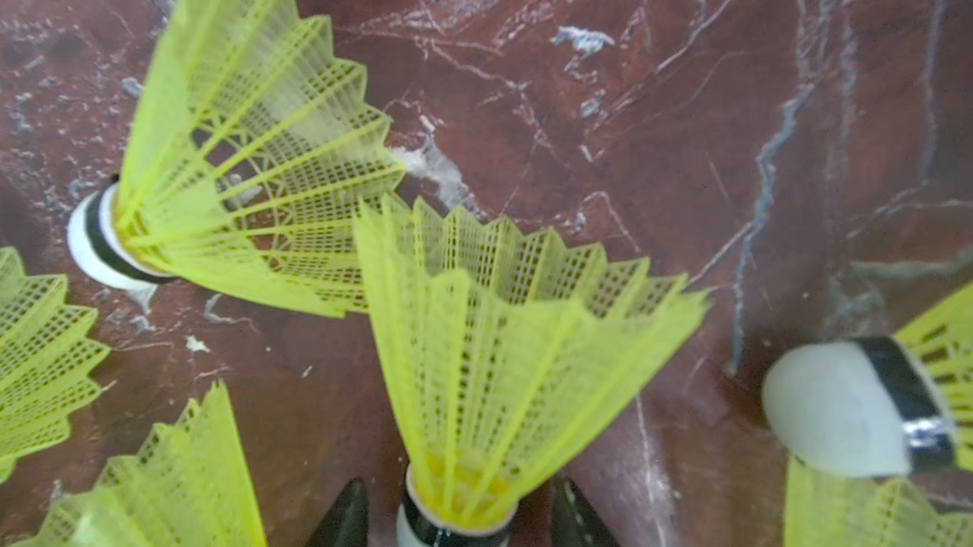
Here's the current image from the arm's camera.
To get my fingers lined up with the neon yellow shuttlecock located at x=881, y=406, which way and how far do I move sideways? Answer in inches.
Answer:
3.2 in right, approximately.
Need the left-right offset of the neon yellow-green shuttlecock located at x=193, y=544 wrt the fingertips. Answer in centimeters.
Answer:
My estimate is 5.2 cm left.
